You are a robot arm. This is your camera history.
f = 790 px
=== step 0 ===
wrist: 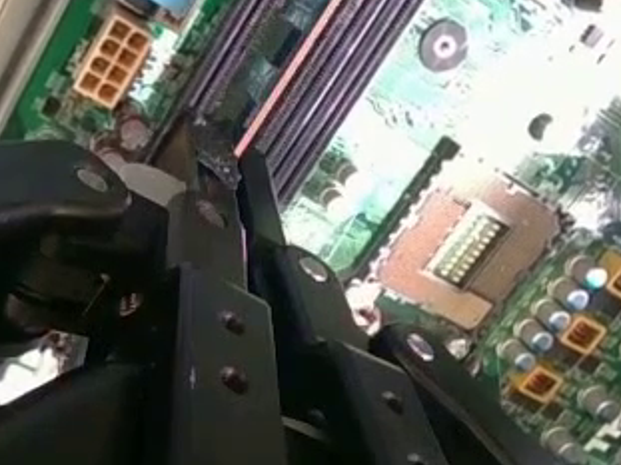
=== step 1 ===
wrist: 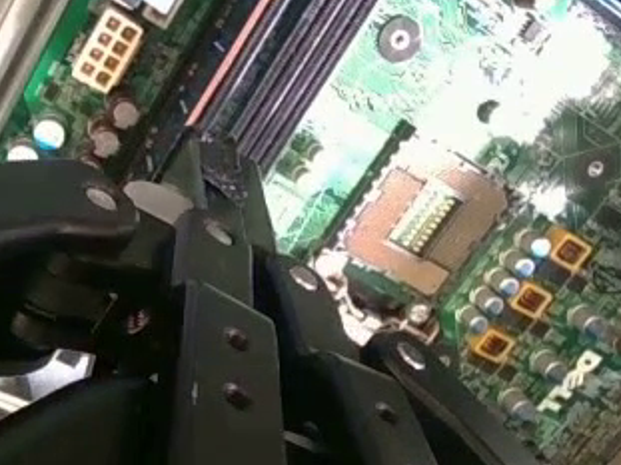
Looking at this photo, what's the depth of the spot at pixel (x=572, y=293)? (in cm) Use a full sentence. The scene depth at the spot at pixel (x=572, y=293) is 26.6 cm.
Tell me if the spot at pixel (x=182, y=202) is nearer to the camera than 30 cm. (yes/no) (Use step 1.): yes
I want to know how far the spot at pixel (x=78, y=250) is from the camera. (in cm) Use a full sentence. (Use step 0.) Along the camera's viewing axis, the spot at pixel (x=78, y=250) is 10.4 cm out.
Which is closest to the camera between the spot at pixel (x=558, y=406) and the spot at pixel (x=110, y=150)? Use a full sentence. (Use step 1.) Looking at the spot at pixel (x=558, y=406) and the spot at pixel (x=110, y=150), what sits nearer the lens is the spot at pixel (x=110, y=150).
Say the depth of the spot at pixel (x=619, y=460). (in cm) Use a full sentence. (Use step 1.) Along the camera's viewing axis, the spot at pixel (x=619, y=460) is 29.9 cm out.
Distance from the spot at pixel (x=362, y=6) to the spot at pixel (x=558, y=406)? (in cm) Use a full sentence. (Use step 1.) The straight-line distance between the spot at pixel (x=558, y=406) and the spot at pixel (x=362, y=6) is 15.9 cm.
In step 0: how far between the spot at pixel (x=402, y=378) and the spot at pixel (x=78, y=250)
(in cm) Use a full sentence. In the real scene, the spot at pixel (x=402, y=378) and the spot at pixel (x=78, y=250) are separated by 4.6 cm, point to point.
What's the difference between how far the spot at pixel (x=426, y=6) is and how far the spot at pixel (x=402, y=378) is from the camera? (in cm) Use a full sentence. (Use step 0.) Depth-wise, the spot at pixel (x=426, y=6) exceeds the spot at pixel (x=402, y=378) by 8.4 cm.
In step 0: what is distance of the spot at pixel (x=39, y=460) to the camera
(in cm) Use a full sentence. In camera coordinates, the spot at pixel (x=39, y=460) has a depth of 6.9 cm.
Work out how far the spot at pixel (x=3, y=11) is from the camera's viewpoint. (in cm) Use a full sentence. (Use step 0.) The estimated depth of the spot at pixel (x=3, y=11) from the camera is 17.5 cm.
